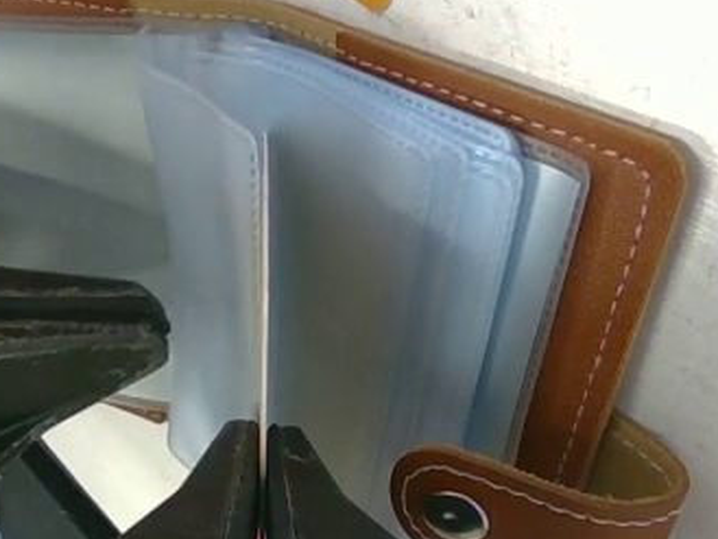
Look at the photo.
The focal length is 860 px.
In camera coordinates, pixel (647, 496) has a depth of 123 mm.
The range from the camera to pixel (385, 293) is 147 mm.
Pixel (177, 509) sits 98 mm from the camera.
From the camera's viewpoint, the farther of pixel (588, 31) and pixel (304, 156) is pixel (304, 156).
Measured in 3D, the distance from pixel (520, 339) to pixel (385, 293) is 27 mm.
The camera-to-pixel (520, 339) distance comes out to 129 mm.
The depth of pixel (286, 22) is 145 mm.
